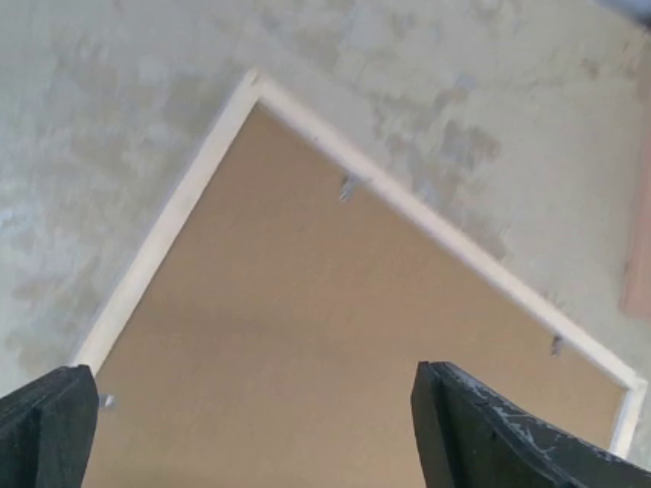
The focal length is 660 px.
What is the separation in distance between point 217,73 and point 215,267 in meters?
0.128

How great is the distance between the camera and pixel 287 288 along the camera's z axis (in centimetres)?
43.8

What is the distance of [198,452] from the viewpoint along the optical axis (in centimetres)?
39.3

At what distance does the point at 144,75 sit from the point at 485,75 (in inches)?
11.33

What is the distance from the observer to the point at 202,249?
1.348 ft

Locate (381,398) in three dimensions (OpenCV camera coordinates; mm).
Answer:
(39, 110, 467)

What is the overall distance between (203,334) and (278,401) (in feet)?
0.222

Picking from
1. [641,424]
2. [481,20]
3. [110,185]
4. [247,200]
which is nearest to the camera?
[110,185]

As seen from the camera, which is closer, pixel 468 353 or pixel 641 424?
pixel 468 353

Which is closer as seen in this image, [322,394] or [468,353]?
[322,394]

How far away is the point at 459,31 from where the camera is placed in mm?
545

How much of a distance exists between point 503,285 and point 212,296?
0.249 m

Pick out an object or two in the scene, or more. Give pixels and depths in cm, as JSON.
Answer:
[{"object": "board", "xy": [305, 351], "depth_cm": 43.9}]

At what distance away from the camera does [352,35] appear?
49.1 centimetres

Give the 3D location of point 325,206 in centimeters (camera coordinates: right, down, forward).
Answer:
(-0.1, -2.6, 45.9)

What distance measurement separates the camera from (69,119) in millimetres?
380

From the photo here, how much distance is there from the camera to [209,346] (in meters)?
0.405

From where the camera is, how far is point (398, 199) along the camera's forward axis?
49.3 cm
